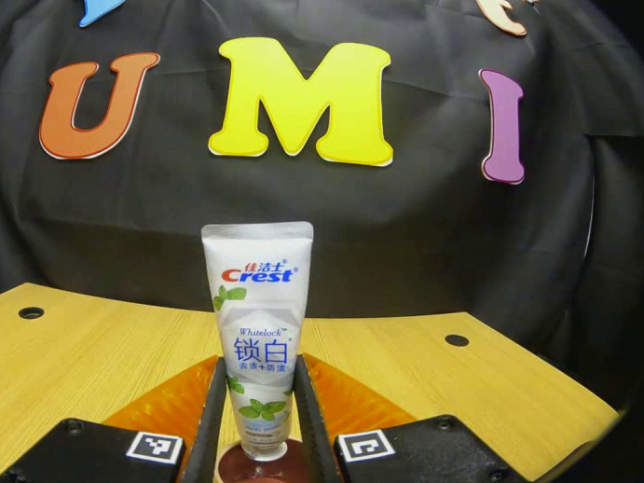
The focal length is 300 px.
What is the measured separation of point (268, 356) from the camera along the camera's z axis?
11.3 centimetres

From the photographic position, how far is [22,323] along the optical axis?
29.5cm

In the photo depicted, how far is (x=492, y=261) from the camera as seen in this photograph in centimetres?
68.4

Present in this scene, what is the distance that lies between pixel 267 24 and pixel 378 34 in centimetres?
25.2

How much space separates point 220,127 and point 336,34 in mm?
357

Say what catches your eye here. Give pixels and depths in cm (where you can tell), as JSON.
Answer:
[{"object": "toothpaste tube", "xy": [257, 335], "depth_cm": 11.0}, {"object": "cup", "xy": [263, 482]}]

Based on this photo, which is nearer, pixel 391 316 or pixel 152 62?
pixel 152 62

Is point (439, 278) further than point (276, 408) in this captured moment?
Yes

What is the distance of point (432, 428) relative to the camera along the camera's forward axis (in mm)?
70

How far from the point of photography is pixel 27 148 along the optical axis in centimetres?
37.6

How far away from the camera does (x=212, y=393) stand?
0.328ft

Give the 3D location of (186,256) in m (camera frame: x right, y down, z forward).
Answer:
(-0.258, 0.035, 0.530)

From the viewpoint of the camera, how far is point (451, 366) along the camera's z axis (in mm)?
436

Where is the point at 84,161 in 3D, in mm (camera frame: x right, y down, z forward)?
(-462, -184, 432)

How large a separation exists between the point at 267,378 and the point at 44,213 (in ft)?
2.118

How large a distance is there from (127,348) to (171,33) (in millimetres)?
706

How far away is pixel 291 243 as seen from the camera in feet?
0.344
